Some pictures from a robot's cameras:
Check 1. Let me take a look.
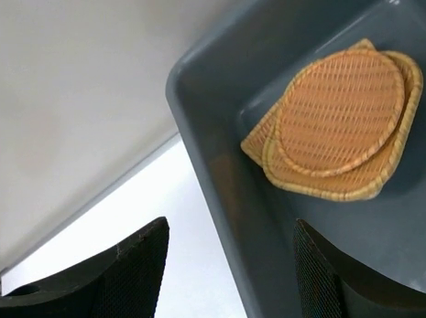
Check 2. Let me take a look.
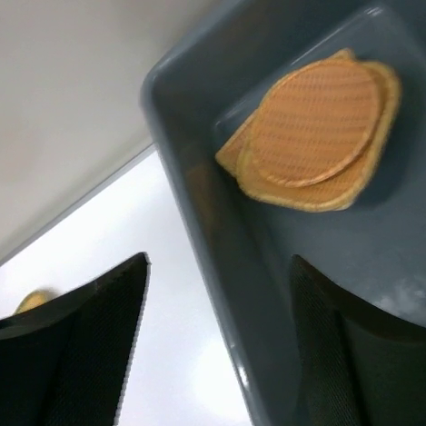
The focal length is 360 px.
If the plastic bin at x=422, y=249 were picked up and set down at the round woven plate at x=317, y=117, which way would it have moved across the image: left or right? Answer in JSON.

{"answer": "left"}

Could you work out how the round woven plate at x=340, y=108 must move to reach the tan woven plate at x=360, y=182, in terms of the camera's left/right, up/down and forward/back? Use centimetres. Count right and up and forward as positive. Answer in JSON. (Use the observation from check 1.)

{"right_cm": 1, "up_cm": -9, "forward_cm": -5}

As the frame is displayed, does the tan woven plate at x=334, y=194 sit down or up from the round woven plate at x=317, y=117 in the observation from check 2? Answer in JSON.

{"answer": "down"}

